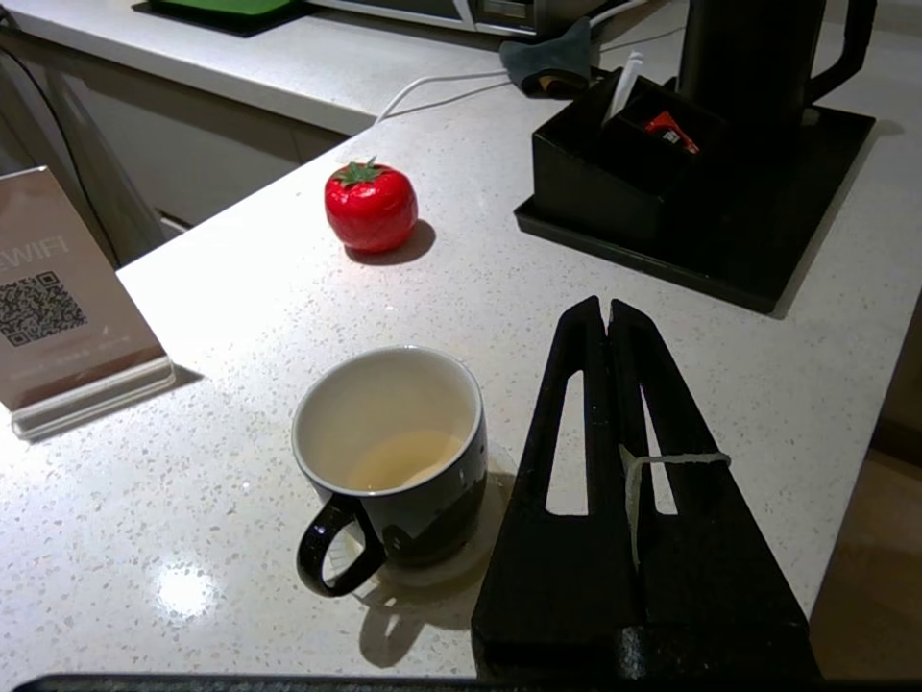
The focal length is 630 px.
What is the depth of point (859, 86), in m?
0.740
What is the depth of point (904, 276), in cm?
49.3
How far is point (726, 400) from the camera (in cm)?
41.5
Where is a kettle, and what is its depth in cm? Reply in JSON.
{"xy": [748, 44], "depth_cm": 54.3}
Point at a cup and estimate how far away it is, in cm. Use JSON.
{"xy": [390, 424], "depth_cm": 34.6}
